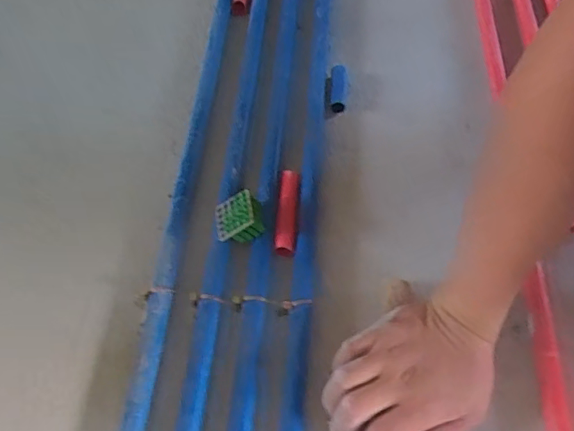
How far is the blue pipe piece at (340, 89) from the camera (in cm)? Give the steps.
Edges: (339, 64), (338, 113)
Real size ≈ 6.0 cm
Size in pixels = sqrt((339 - 338)^2 + (113 - 64)^2) = 49 px
Focal length ≈ 510 px
Distance = focal length * real size / size in pixels = 510 * 6.0 / 49 = 62.4 cm
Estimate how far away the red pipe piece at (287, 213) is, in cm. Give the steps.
Edges: (290, 169), (283, 255)
Real size ≈ 9.0 cm
Size in pixels = sqrt((290 - 283)^2 + (255 - 169)^2) = 86 px
Distance = focal length * real size / size in pixels = 510 * 9.0 / 86 = 53.4 cm
